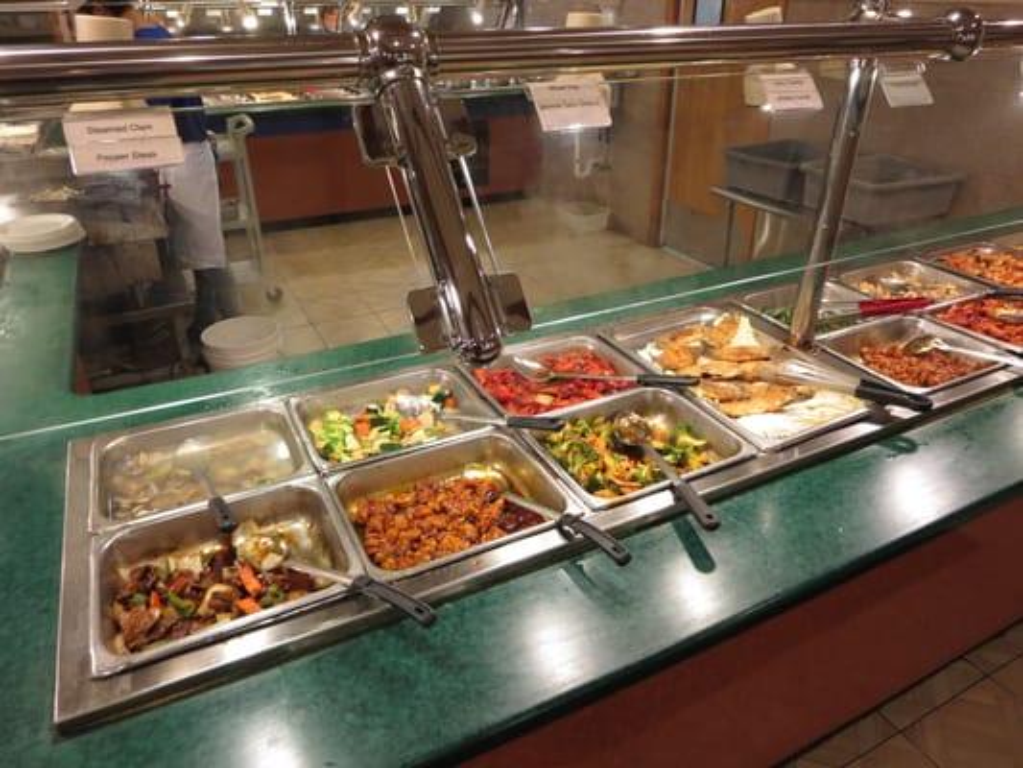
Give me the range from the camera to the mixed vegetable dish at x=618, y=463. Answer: 4.5 feet
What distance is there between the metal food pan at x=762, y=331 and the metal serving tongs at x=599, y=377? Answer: 1.1 feet
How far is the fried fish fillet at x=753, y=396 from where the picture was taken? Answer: 4.9 feet
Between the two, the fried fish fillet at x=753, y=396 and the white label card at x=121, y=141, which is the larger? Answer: the fried fish fillet
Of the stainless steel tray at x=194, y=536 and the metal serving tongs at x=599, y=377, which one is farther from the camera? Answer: the metal serving tongs
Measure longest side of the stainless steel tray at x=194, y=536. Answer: 1.1 feet
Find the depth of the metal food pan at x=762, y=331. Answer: 5.5 feet
